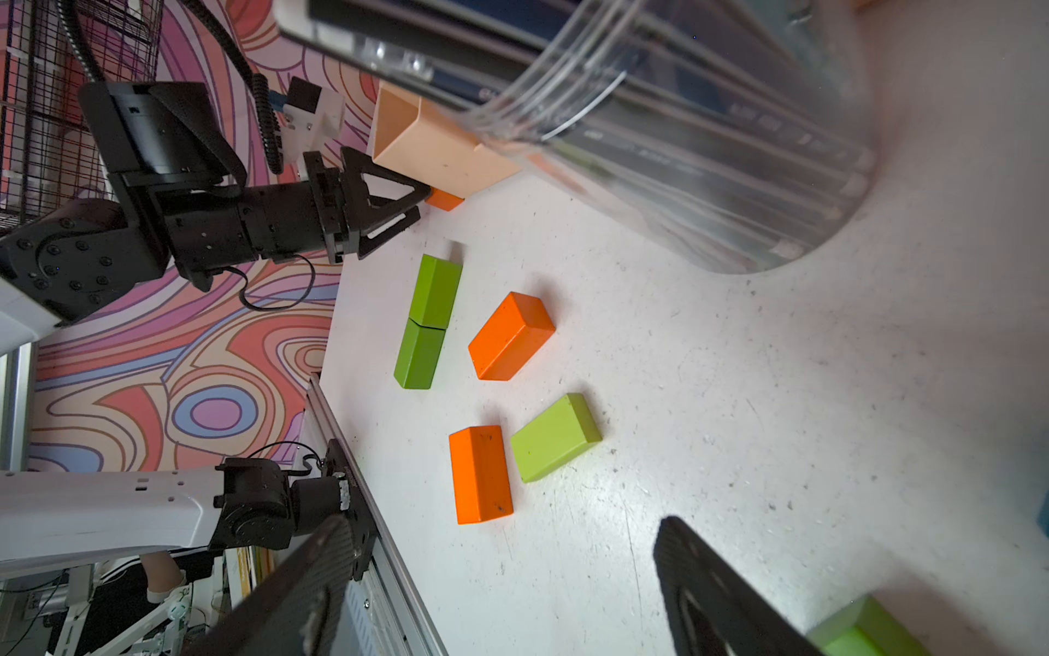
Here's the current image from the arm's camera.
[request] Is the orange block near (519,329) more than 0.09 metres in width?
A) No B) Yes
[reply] A)
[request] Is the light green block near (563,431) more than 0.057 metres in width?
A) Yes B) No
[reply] B)
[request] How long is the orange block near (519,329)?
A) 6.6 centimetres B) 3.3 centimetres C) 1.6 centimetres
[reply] A)
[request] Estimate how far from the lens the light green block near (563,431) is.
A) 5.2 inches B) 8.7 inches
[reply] B)
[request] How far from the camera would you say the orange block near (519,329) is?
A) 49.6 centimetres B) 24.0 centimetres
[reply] B)
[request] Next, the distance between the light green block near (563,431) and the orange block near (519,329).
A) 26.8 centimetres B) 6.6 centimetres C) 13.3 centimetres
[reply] B)
